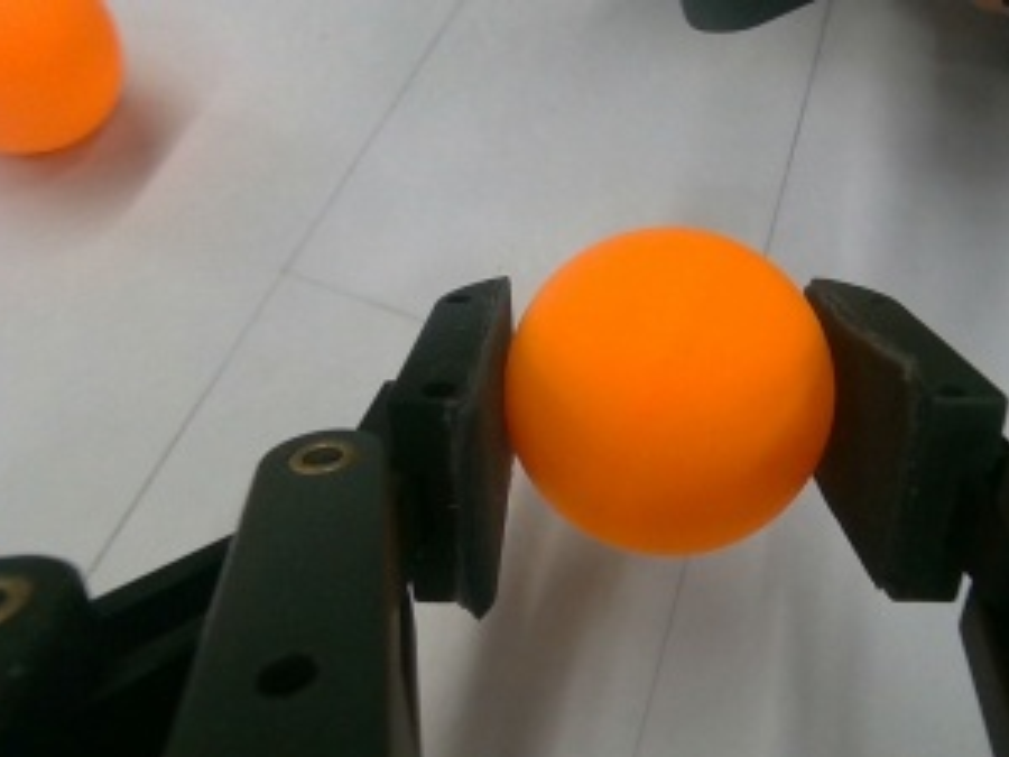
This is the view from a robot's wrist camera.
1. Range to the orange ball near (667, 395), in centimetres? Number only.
7.0
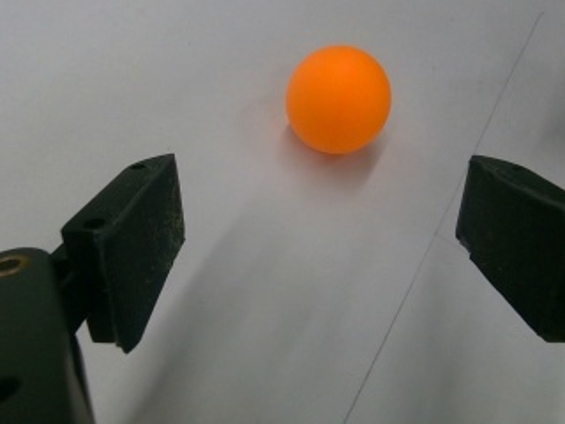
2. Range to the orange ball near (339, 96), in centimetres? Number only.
13.0
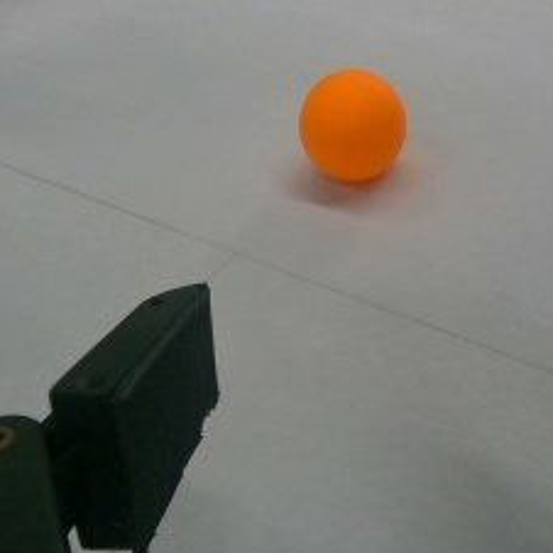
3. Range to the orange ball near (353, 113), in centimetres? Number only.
18.2
